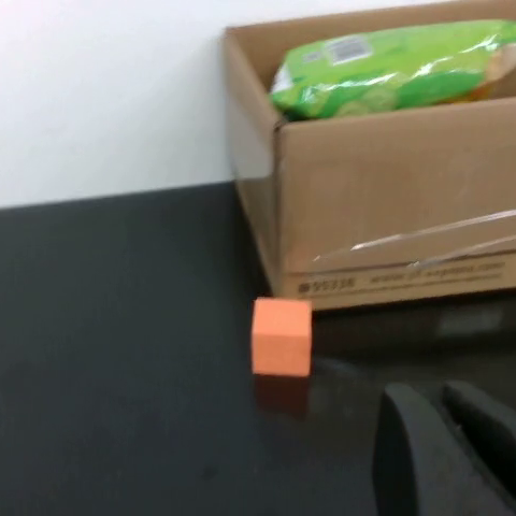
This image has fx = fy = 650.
Q1. Someone wants to drag the green bag at (426, 65) to the orange foam cube at (282, 321). Do they drag it right or left in the picture?
A1. Left

Q2. Is the orange foam cube at (282, 321) narrow enough to fit between gripper fingers that open to 2 cm? True or false?
A2. False

Q3. Relative to the orange foam cube at (282, 321), tell me if the box at (387, 206) is right or left in the image.
A3. Right

